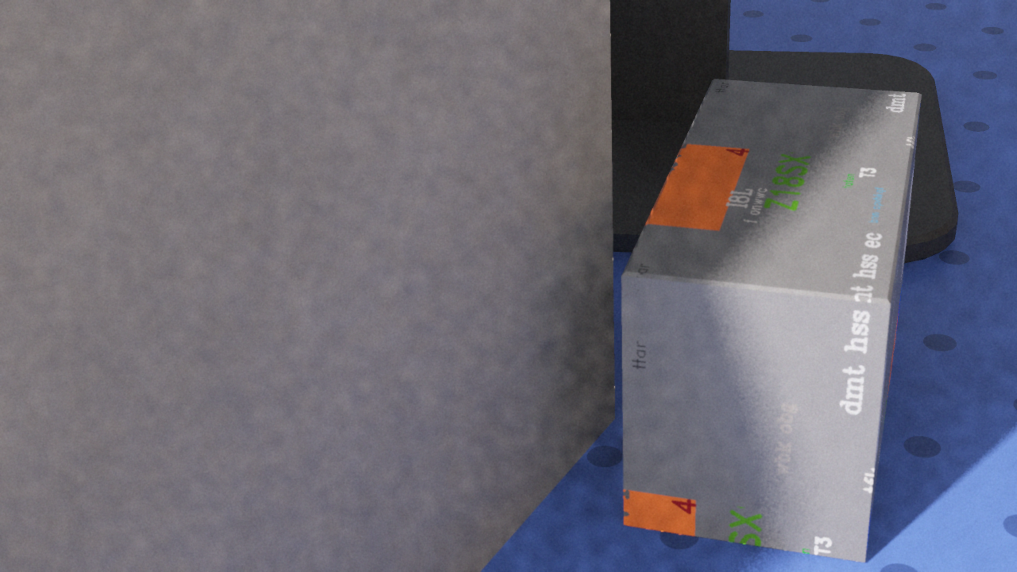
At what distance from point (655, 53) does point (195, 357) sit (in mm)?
342

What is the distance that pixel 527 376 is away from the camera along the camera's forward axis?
36.1 cm

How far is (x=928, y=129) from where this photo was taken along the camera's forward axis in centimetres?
55.1

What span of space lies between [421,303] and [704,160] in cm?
11.1

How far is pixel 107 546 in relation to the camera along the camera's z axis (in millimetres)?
239

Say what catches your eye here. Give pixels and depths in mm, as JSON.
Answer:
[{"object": "box", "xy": [768, 318], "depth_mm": 331}]

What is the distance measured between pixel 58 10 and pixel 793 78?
0.437m

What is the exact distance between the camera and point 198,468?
25.5 cm

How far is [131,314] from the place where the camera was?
23.2 centimetres

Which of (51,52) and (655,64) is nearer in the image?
(51,52)

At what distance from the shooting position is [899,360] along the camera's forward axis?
43.5cm

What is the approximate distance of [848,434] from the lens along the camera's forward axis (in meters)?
0.340

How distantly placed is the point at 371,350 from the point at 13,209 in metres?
0.102

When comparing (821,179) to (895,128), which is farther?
(895,128)

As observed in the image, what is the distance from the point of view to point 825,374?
334 mm

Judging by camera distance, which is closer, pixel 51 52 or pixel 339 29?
pixel 51 52

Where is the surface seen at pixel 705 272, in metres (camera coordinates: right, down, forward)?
(0.045, -0.003, 0.335)

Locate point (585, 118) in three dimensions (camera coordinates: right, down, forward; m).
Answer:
(0.019, -0.041, 0.356)
